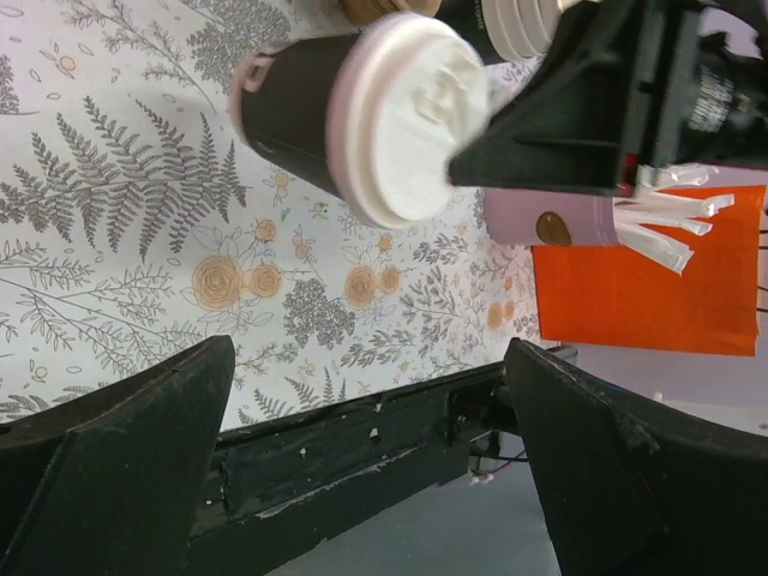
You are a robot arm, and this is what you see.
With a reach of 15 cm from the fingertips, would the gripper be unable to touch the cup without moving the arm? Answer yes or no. No
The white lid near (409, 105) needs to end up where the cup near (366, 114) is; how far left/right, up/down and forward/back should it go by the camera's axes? Left by 1.7 cm, then down by 0.8 cm, then back by 1.0 cm
